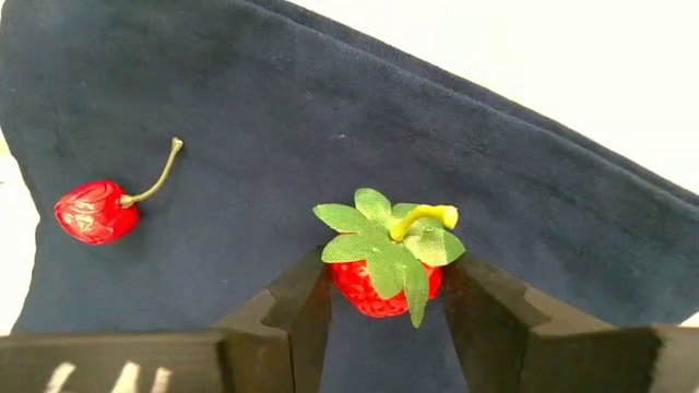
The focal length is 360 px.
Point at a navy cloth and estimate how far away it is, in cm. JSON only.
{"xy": [311, 115], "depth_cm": 10.3}
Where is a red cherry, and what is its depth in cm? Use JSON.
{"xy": [95, 211], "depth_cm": 12.1}
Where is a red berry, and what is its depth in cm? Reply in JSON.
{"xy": [351, 274], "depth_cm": 9.4}
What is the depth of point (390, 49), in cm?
9.3
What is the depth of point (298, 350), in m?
0.06
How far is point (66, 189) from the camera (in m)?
0.14
